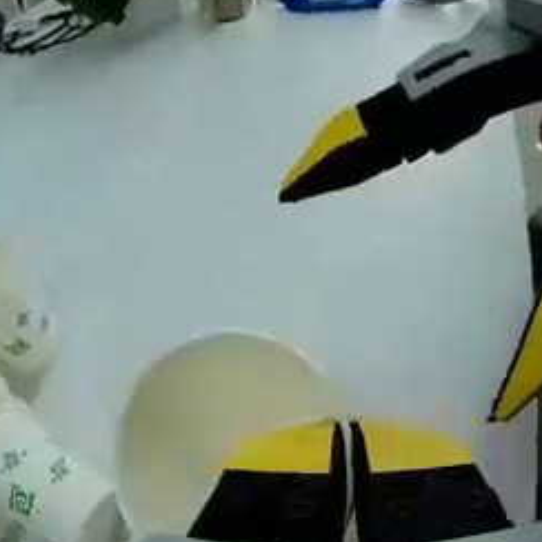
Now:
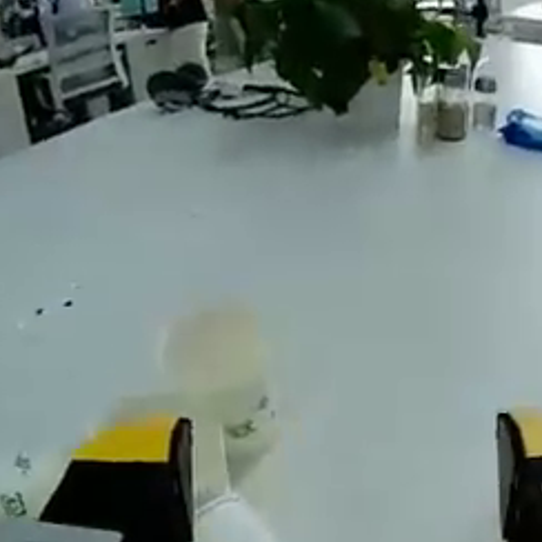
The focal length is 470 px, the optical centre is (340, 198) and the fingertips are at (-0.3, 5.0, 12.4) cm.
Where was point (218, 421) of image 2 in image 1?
out of view
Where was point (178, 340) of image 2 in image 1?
out of view
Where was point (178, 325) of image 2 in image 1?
out of view
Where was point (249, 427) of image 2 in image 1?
[23, 343]
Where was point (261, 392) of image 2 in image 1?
[18, 309]
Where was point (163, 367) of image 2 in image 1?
out of view
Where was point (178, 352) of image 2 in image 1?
out of view
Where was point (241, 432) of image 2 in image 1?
[17, 349]
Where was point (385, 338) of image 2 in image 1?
[150, 230]
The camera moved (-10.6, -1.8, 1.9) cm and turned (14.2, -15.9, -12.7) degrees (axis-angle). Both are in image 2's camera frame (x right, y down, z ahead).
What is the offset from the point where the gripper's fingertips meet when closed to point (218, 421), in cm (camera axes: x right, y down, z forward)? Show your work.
Same point in image 1: out of view, so can't triangulate
Depth ≈ 24.3 cm
Right of the camera ≈ -7.0 cm
Down from the camera ≈ 12.9 cm
Offset = (right, down, depth) - fingertips = (-7.0, 12.9, 24.3) - (-0.3, 5.0, 12.4) = (-6.7, 7.9, 11.9) cm
Would closing now pinch that exact spot? no
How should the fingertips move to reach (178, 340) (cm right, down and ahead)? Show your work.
Same point in image 1: out of view, so can't triangulate
Depth ≈ 26.4 cm
Right of the camera ≈ -9.8 cm
Down from the camera ≈ 8.6 cm
Offset = (right, down, depth) - fingertips = (-9.8, 8.6, 26.4) - (-0.3, 5.0, 12.4) = (-9.5, 3.6, 14.0) cm
Would closing now pinch that exact spot? no
